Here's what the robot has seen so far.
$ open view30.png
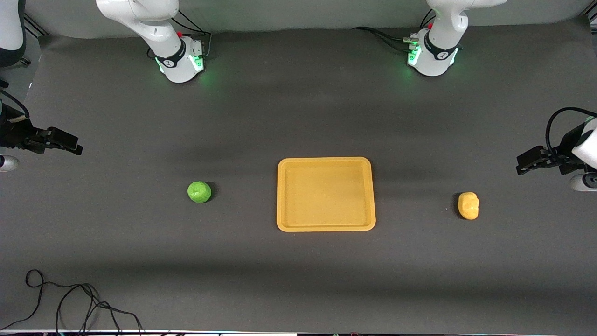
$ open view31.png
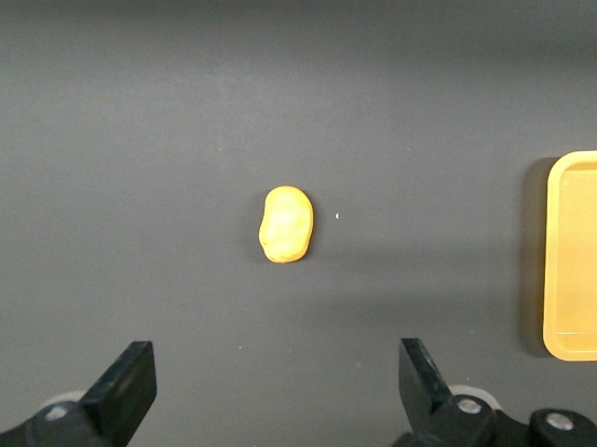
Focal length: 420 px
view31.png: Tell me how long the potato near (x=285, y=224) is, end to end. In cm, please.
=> 9.2
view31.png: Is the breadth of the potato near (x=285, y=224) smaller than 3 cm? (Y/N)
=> N.
